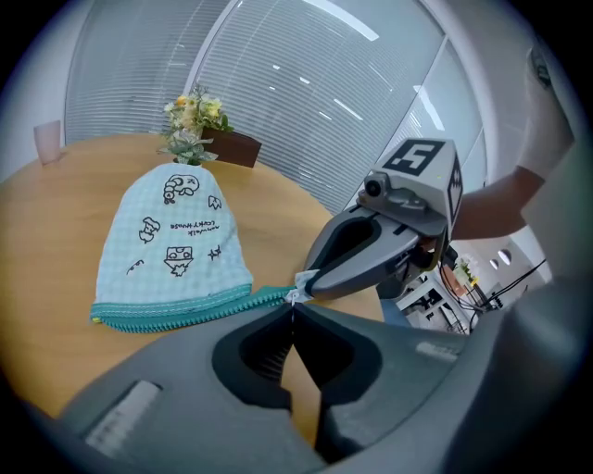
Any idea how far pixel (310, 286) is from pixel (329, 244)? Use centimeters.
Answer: 5.0
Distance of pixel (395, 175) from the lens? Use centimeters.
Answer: 10.8
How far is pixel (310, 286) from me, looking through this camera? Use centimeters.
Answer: 11.0
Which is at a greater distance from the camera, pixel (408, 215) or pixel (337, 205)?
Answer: pixel (337, 205)
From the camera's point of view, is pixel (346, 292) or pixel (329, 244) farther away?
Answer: pixel (329, 244)
